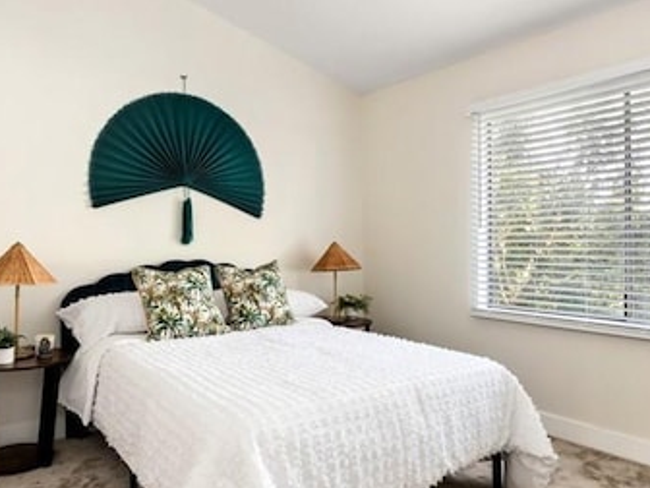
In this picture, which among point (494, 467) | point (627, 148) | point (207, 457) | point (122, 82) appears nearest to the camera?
point (207, 457)

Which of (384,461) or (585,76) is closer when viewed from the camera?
(384,461)

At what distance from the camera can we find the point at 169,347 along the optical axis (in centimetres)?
263

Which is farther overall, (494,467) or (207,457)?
(494,467)

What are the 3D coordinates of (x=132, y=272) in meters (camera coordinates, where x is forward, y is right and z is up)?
(3.17, -1.15, -0.17)

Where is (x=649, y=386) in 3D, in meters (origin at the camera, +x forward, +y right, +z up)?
(2.77, 1.66, -0.73)

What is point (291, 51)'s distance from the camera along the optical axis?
4.12 m

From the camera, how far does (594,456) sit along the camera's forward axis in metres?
2.87

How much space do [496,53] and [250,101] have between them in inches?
68.1

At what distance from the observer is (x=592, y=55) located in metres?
3.00

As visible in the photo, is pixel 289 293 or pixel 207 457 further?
pixel 289 293

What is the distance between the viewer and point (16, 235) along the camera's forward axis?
3.03 m

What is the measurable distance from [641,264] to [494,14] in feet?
5.26

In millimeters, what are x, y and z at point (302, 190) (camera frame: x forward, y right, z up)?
(4229, -181, 415)

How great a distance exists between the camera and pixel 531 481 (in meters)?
2.29

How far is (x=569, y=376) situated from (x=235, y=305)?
2.01 metres

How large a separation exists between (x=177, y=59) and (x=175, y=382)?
243cm

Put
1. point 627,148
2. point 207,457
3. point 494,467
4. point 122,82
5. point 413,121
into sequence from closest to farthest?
point 207,457 → point 494,467 → point 627,148 → point 122,82 → point 413,121

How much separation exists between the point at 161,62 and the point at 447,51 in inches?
75.3

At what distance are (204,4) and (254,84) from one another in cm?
62

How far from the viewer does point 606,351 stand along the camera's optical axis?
295 centimetres

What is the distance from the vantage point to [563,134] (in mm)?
3165

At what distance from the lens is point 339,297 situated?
14.2 feet
